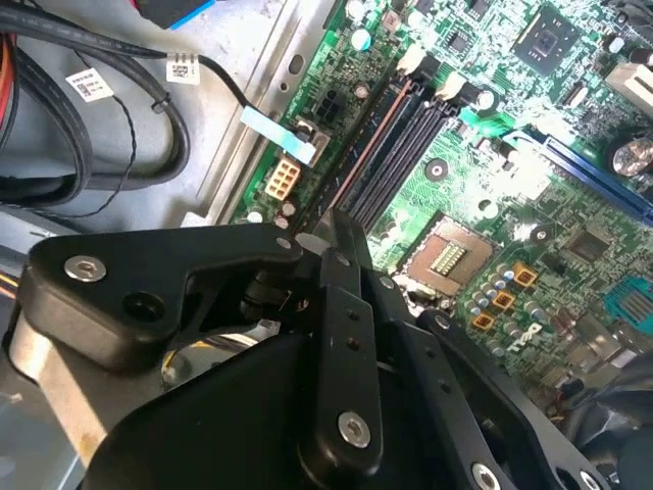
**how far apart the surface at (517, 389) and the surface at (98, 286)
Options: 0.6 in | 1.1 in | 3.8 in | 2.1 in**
3.8 in

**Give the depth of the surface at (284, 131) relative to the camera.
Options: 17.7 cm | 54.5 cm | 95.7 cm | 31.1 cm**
17.7 cm

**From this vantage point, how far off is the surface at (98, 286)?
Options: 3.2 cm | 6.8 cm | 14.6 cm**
6.8 cm

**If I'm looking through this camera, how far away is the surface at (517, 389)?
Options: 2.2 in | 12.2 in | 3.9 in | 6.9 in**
3.9 in

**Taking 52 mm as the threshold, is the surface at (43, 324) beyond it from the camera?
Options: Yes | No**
Yes

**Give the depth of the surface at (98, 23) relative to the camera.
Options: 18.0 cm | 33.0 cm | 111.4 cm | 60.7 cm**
18.0 cm

